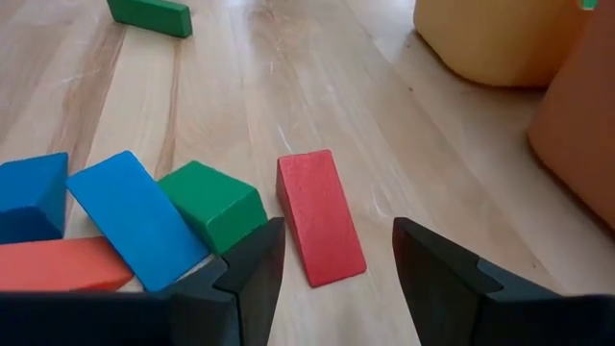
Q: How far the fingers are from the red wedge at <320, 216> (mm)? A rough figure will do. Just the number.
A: 44
